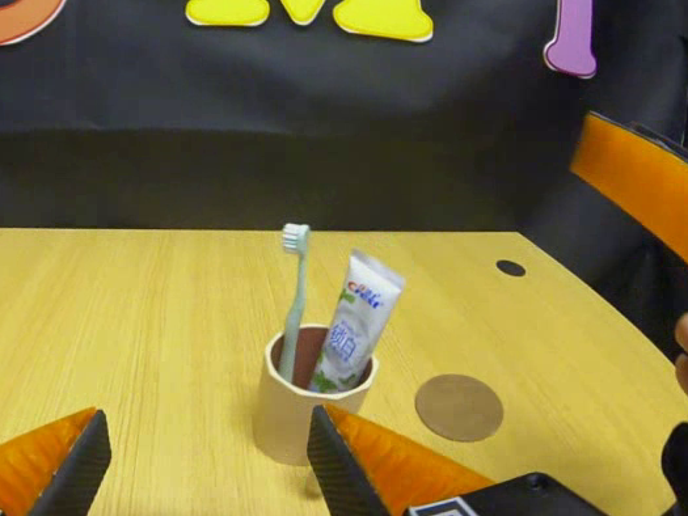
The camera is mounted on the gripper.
The range from the camera to the tabletop @ (67, 328) is 34 cm.
The cup @ (295, 415) is at a depth of 24 cm.
The spot at pixel (45, 346) is more remote from the camera than the spot at pixel (328, 438) by 17 cm.
Looking through the camera, the spot at pixel (254, 176) is about 58 cm away.
